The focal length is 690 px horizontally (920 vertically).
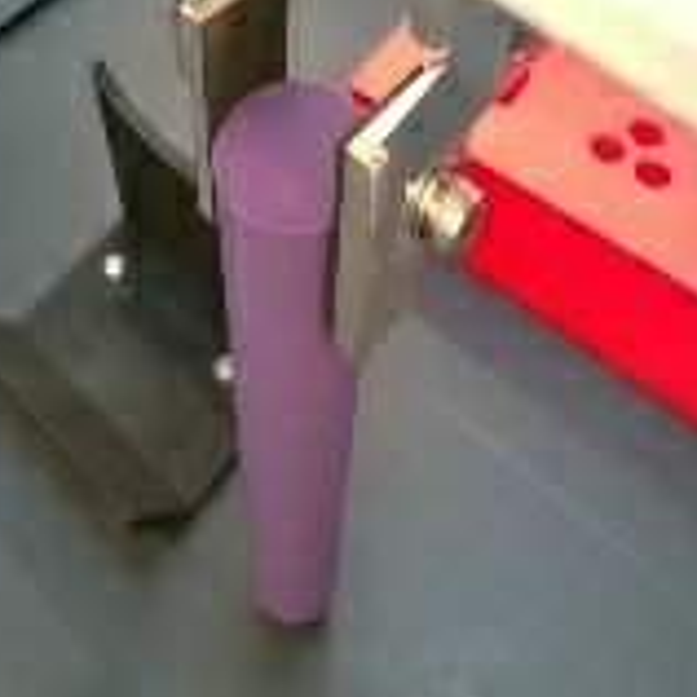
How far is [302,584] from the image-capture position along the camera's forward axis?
22.4 centimetres

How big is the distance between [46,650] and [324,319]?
18.0cm

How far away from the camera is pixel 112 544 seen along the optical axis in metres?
0.27

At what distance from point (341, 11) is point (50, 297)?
0.24 metres

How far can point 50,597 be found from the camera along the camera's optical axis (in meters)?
0.26

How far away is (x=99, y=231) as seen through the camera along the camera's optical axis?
353 mm

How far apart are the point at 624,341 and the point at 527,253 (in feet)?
0.16

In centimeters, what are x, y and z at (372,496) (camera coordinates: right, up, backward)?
(0.9, -4.6, -28.7)

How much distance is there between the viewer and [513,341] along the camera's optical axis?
32.7cm

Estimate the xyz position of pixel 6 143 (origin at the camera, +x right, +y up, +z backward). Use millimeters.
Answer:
(-200, 90, -384)

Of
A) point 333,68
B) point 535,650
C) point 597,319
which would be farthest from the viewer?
point 333,68

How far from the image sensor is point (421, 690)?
0.822 ft

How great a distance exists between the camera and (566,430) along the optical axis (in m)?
0.31

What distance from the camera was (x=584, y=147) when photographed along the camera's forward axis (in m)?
0.32

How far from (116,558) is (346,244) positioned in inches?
7.53

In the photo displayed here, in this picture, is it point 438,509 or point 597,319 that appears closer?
point 438,509

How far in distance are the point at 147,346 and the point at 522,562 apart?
0.18 meters

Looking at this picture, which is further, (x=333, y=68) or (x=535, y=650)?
(x=333, y=68)

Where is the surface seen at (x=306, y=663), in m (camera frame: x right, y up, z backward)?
(-0.016, -0.088, -0.253)

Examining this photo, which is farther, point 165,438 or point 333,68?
point 333,68

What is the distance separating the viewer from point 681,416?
311mm

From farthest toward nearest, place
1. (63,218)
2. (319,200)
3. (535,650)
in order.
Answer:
(63,218) → (535,650) → (319,200)

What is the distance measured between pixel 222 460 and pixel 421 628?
94 mm
